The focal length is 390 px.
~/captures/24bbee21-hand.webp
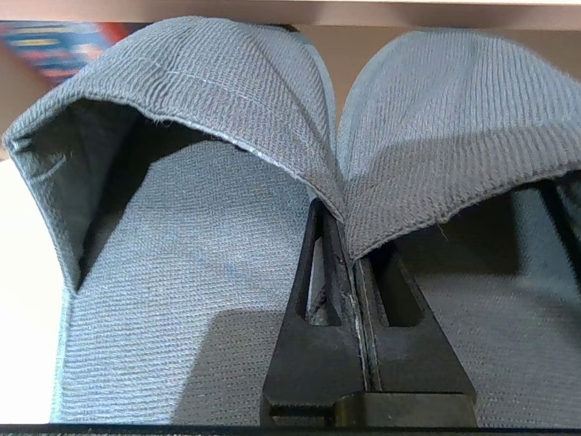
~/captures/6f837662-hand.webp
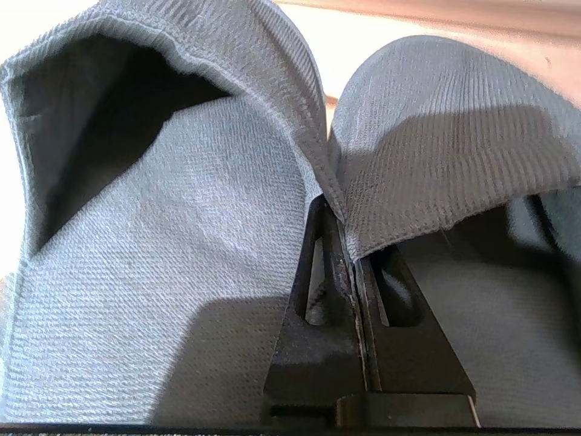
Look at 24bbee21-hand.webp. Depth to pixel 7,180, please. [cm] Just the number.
63.9
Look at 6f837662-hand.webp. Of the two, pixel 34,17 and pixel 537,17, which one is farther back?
pixel 34,17
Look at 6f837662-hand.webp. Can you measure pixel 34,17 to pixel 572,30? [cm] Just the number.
72.5
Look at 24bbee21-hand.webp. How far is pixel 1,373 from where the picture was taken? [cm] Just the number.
59.2
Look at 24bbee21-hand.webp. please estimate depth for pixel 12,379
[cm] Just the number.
58.9
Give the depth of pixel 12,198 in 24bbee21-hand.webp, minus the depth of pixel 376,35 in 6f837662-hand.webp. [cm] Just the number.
11.1
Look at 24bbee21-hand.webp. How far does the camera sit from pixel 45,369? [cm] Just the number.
59.1
